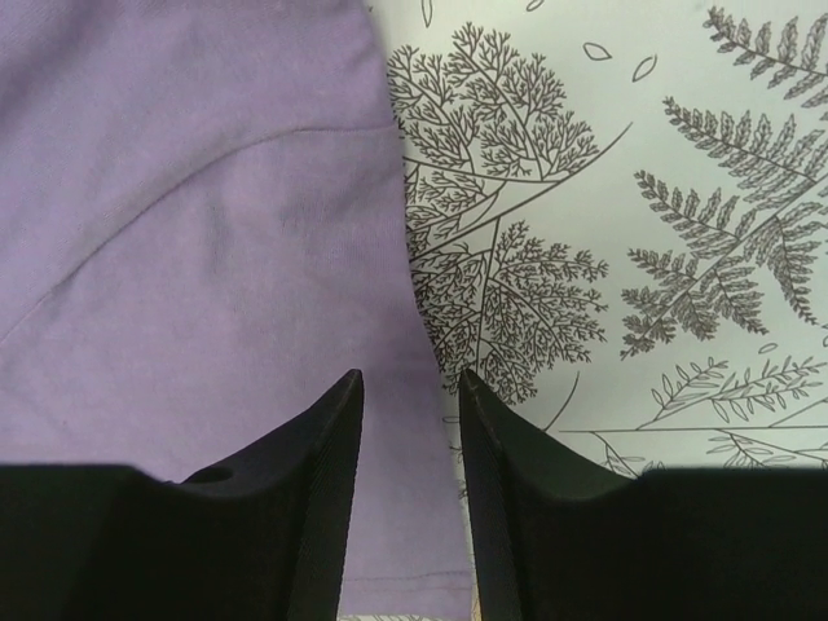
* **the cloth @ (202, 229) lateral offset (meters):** 0.060 left
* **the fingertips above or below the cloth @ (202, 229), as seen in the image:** below
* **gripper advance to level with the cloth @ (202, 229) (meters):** 0.031
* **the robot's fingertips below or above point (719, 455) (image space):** above
